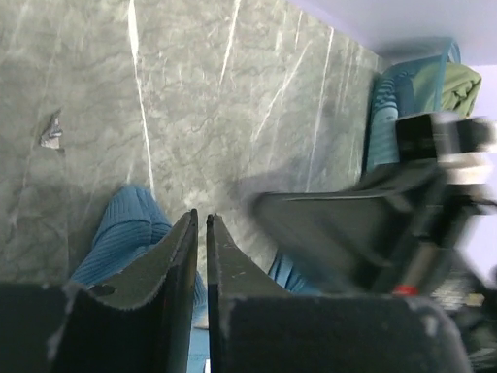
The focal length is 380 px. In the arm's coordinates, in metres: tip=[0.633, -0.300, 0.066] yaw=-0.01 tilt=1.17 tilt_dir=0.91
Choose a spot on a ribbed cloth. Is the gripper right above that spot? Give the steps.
Ribbed cloth: at (133, 224)
Where the gripper would land: (151, 214)
Error right in the image: about -0.014 m
Error up in the image: about -0.001 m
Image right, in the arm's axes = (cos(yaw), sin(yaw)) = (cos(-0.01), sin(-0.01)) = (1.000, -0.010)
Image up, in the arm's axes = (-sin(yaw), cos(yaw)) = (0.010, 1.000)
Move = error right * image right + error up * image up = -0.014 * (1.000, -0.010) + (-0.001) * (0.010, 1.000) = (-0.014, -0.001) m
New position = tip + move = (0.633, -0.300) + (-0.014, -0.001) = (0.619, -0.301) m
Length of the move = sqrt((-0.014)^2 + (-0.001)^2) = 0.014 m
Lined up (within 0.02 m)? 0.014 < 0.02, so yes
